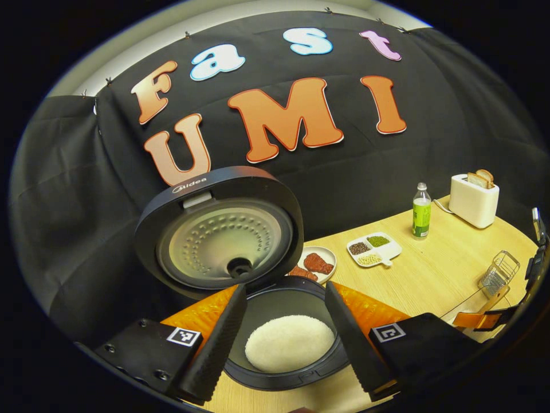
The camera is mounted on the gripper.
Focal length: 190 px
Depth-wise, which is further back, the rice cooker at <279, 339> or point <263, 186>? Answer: the rice cooker at <279, 339>
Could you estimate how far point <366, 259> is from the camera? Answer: 19.1 inches
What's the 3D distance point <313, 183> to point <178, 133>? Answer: 23.1 inches
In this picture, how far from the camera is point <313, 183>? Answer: 25.8 inches
